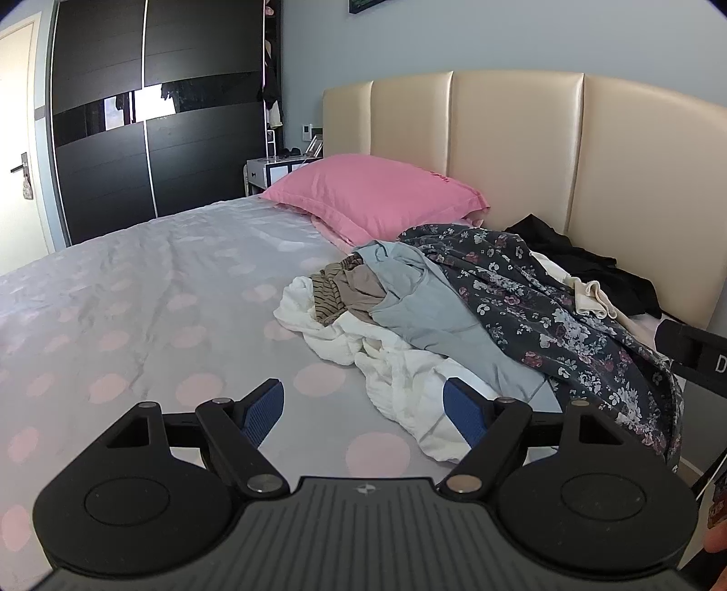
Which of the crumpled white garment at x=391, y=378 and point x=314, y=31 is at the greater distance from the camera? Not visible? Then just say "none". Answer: Point x=314, y=31
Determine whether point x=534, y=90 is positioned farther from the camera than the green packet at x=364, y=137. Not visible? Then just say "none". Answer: none
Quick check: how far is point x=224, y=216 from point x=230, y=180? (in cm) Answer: Approx. 125.5 cm
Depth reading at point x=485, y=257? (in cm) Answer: Approx. 48.9 cm
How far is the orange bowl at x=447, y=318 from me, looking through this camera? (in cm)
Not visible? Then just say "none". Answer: none
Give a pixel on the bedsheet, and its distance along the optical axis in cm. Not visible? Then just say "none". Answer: x=136, y=318, 59.5 cm
